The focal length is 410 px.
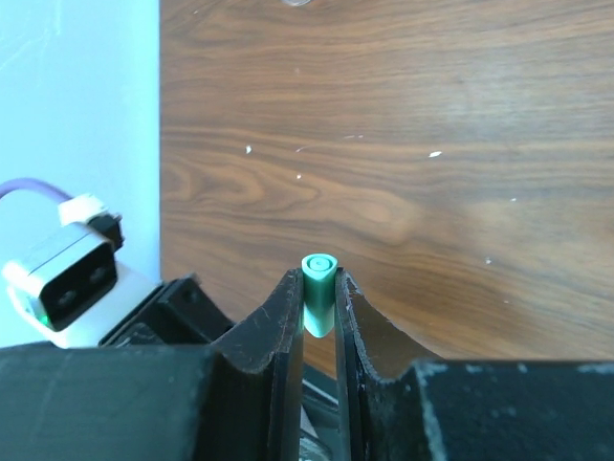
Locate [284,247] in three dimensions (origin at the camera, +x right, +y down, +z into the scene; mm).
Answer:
(-24, 18, 444)

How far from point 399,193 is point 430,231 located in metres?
0.040

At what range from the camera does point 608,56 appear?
0.738 feet

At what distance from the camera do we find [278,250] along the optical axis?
17.79 inches

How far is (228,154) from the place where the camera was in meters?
0.500

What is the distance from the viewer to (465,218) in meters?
0.296

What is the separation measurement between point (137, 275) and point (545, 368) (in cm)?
24.7

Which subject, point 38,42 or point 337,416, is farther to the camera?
point 38,42

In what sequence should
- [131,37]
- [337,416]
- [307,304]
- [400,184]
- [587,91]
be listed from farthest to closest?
1. [131,37]
2. [400,184]
3. [587,91]
4. [337,416]
5. [307,304]

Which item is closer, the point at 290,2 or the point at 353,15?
the point at 353,15

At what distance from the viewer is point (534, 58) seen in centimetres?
25.2

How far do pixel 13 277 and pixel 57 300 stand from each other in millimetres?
21

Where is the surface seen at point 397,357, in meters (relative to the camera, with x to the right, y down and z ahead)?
(0.017, 0.023, 0.075)

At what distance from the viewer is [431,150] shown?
0.310 metres

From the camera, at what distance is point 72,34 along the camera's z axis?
1.810 ft

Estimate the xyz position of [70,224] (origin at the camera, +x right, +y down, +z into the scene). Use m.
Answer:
(-0.119, -0.003, 0.211)

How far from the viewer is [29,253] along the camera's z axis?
19.5 cm

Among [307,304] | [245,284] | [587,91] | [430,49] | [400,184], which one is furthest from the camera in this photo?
[245,284]

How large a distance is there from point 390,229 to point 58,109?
19.02 inches

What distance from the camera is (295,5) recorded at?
396 mm

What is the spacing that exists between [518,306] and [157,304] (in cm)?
23.2

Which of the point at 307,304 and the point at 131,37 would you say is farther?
the point at 131,37

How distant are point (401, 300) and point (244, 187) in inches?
9.20
